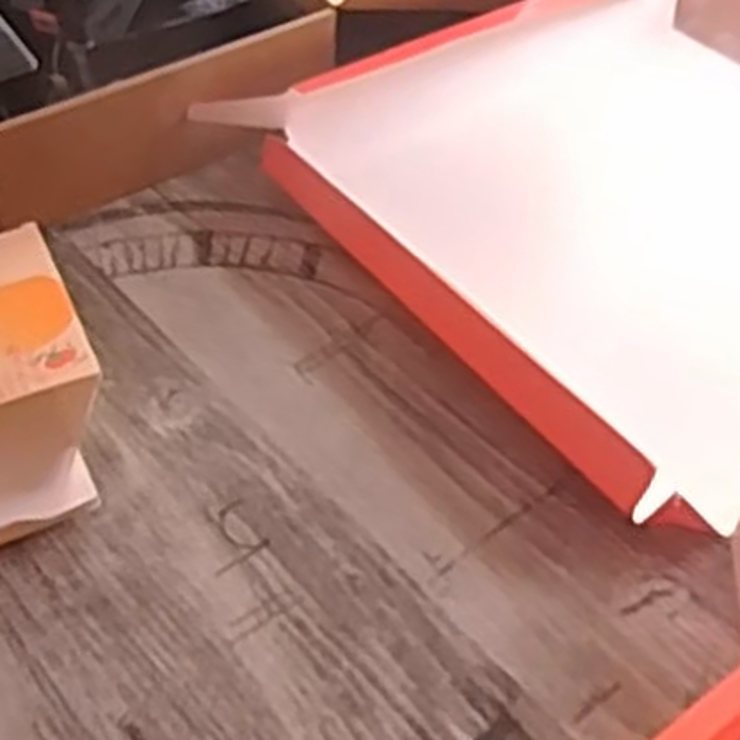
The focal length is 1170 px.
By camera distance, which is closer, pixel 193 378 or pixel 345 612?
pixel 345 612

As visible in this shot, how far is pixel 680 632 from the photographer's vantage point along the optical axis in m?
0.557

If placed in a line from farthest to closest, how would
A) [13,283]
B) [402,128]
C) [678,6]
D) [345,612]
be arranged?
[678,6] > [402,128] > [13,283] > [345,612]

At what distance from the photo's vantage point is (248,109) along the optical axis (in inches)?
29.80

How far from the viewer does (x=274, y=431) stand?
0.621 m

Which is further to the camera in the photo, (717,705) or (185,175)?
(185,175)

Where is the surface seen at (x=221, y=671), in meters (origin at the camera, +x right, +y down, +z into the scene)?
(-0.067, 0.130, 0.530)

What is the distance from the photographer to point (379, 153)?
2.547 ft

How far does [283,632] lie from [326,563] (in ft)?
0.135

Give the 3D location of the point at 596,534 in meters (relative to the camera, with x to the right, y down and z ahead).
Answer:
(0.104, 0.075, 0.589)

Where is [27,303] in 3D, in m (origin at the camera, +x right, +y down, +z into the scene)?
(-0.183, -0.035, 0.610)

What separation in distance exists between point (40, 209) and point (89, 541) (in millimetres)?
244

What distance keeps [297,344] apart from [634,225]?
0.822ft

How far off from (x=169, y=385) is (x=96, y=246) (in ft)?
0.423

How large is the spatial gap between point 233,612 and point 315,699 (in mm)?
54

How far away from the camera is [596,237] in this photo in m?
0.775

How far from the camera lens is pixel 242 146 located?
0.778 meters

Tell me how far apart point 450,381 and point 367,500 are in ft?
0.298

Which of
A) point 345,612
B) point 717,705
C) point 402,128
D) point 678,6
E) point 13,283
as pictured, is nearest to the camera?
point 717,705

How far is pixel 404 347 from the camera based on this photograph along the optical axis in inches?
26.21

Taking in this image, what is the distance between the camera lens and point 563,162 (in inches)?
31.49

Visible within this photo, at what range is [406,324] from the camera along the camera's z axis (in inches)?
26.52

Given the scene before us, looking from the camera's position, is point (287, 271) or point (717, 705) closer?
point (717, 705)
